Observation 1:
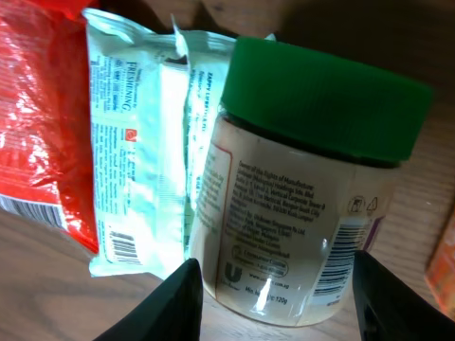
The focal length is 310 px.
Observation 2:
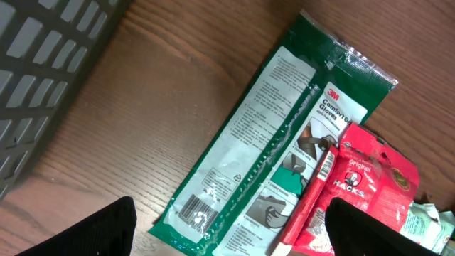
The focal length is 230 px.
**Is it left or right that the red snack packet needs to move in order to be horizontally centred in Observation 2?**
Left.

